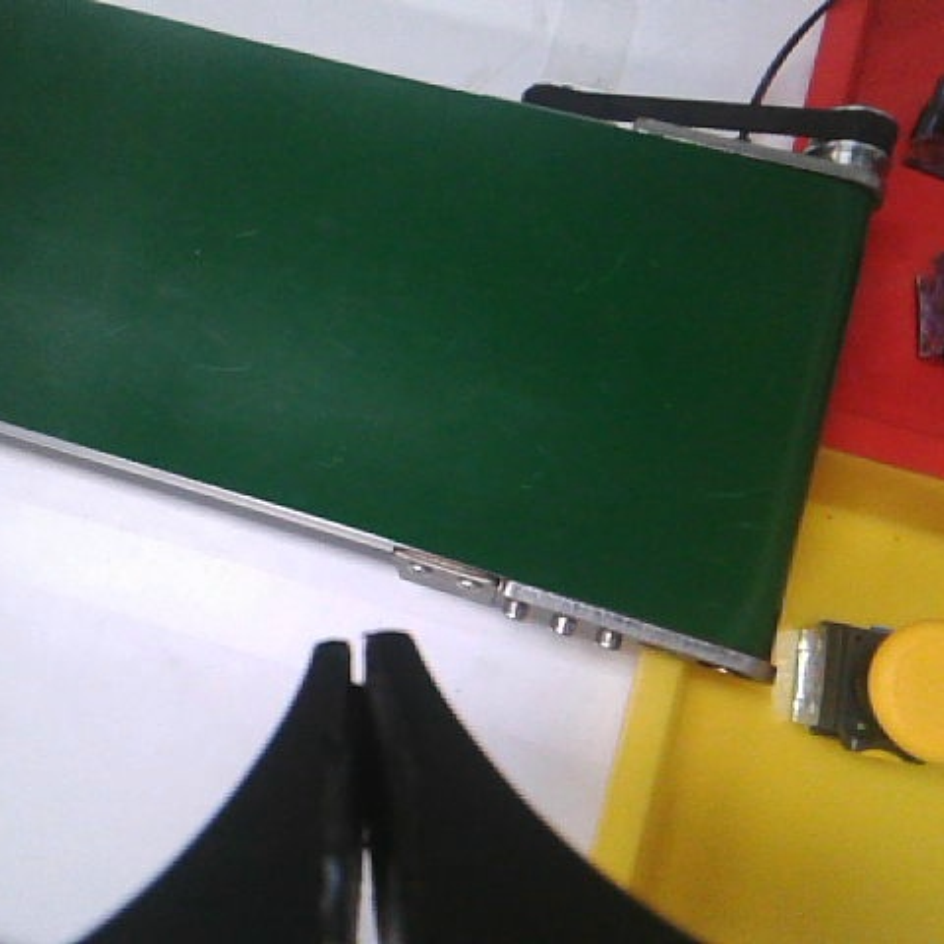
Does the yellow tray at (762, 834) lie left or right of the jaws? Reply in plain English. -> In the photo, the yellow tray at (762, 834) is found to the right of the gripper.
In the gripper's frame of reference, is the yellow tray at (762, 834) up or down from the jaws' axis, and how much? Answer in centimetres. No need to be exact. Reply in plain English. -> For the arm to point straight at the yellow tray at (762, 834), its up/down shift in the gripper frame is 16 cm down.
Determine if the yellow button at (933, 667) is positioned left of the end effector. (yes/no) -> No.
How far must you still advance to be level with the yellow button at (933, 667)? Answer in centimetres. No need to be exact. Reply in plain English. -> Moving straight along its axis, the tool tip reaches the level of the yellow button at (933, 667) after 12 cm.
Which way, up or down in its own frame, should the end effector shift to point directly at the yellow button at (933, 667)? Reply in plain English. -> To aim directly at the yellow button at (933, 667), the end effector must shift, in its own frame, down.
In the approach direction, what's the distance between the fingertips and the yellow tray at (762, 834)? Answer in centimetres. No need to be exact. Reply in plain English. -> The forward offset of the yellow tray at (762, 834) from the gripper's fingertips along the approach axis is 16 cm.
